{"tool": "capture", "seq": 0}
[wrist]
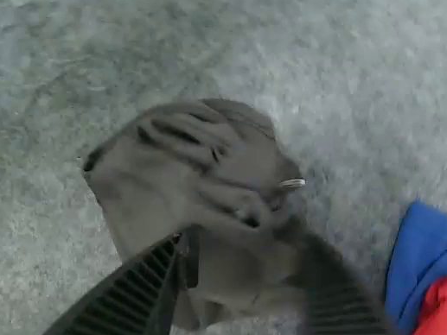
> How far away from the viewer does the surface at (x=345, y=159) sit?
0.283 m.
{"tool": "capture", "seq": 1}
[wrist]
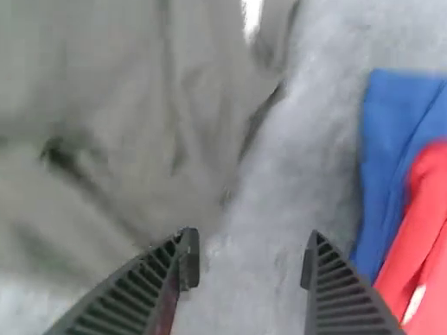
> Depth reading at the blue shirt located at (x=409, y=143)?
0.226 m.
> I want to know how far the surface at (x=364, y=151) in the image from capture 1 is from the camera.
0.234 m.
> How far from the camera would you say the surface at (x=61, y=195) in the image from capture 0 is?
0.244 m.
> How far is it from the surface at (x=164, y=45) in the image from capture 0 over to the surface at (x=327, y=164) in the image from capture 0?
0.139 m.
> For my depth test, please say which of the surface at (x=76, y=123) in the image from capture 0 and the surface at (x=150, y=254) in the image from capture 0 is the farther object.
The surface at (x=76, y=123) in the image from capture 0.
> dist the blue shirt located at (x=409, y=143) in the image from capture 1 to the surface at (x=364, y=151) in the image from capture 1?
0.025 m.
